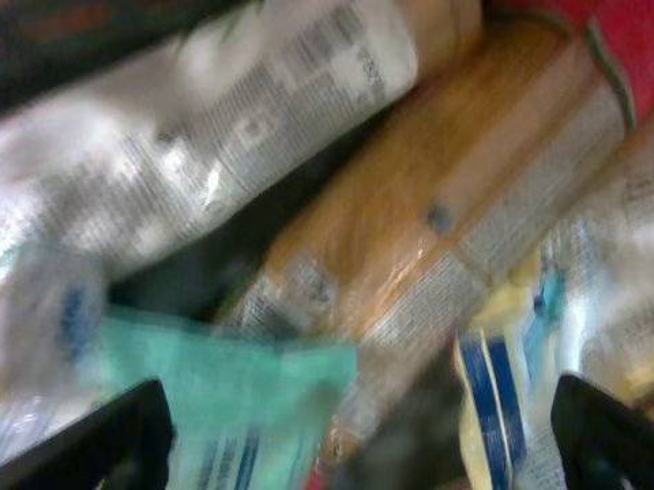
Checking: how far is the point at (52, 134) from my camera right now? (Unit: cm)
Maybe 14.3 cm.
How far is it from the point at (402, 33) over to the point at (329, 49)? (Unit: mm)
Estimated: 24 mm.
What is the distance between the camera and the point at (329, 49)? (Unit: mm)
It's about 135 mm away.
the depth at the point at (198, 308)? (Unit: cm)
Depth: 18.2 cm.
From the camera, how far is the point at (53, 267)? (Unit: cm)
Close to 14.6 cm.
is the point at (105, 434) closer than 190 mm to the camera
Yes
